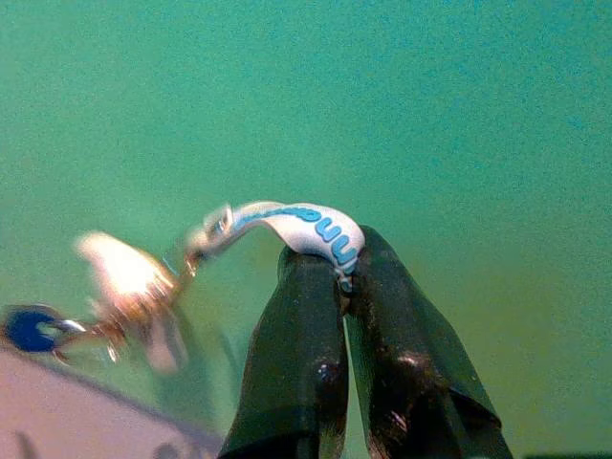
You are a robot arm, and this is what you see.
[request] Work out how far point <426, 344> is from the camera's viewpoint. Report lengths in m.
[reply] about 0.063 m
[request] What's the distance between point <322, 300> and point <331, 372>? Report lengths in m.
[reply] about 0.014 m
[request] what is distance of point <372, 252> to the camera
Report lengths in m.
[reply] about 0.082 m
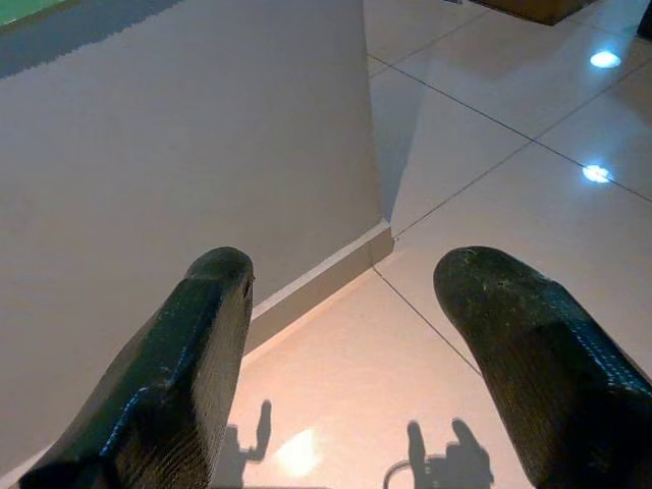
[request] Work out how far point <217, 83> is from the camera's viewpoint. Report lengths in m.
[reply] about 0.445 m
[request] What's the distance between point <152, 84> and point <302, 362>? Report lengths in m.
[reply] about 0.567 m
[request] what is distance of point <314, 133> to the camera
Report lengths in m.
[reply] about 0.574 m
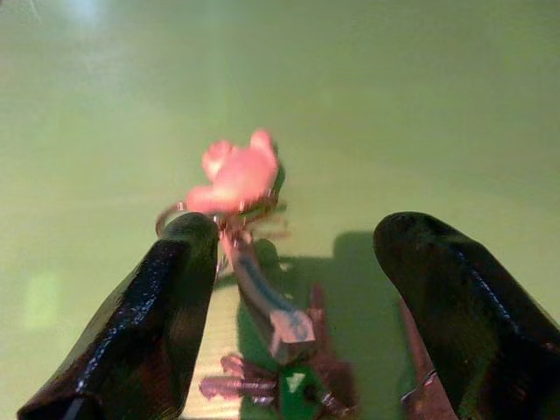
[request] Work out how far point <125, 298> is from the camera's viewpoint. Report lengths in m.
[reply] about 0.062 m
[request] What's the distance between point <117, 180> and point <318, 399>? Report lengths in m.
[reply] about 0.128 m
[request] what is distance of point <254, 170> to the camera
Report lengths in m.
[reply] about 0.154 m
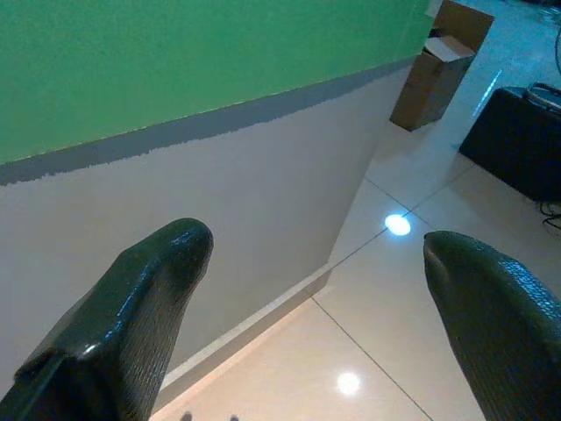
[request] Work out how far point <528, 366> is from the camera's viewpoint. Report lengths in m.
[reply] about 0.063 m
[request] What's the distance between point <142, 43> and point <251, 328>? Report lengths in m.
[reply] about 0.667 m
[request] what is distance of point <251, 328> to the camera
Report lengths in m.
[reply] about 0.783 m
